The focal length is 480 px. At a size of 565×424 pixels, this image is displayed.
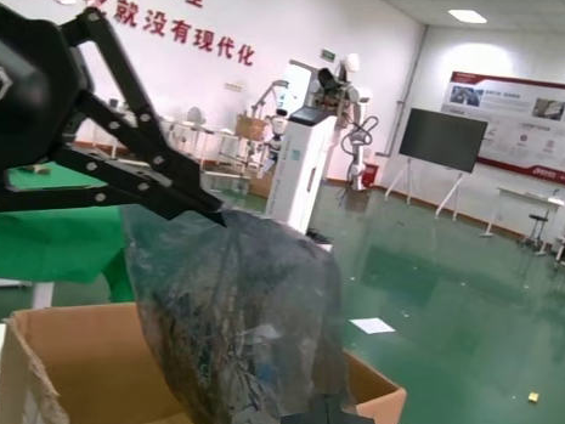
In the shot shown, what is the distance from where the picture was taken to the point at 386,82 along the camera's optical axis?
762.6cm

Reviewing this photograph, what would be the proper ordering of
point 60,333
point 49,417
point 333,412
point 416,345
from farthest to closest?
point 416,345 > point 60,333 > point 49,417 > point 333,412

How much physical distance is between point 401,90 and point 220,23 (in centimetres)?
326.8

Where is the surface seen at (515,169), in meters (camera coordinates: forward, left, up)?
(6.471, -3.220, 0.587)

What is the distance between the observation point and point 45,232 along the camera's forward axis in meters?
1.084

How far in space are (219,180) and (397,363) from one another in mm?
4067

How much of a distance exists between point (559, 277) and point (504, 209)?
4.848 ft

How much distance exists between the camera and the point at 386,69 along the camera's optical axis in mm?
7576

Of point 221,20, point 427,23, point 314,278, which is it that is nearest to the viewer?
point 314,278

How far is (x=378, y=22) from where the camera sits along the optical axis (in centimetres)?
730.0

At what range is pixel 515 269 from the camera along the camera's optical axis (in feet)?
17.040

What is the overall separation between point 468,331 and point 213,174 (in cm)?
385.8

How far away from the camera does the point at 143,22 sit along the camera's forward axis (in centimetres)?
558.9

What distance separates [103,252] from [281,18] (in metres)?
5.972

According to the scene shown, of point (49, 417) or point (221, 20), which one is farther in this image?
point (221, 20)

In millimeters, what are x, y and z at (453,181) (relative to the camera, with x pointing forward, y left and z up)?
(6977, -2533, 447)

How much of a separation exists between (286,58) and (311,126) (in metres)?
3.900

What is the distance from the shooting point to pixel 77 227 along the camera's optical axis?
1108 millimetres

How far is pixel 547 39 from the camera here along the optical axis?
630.4 centimetres

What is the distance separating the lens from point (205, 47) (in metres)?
6.046

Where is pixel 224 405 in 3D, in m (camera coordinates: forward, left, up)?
(0.207, 0.026, -0.085)

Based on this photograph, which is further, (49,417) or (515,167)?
(515,167)
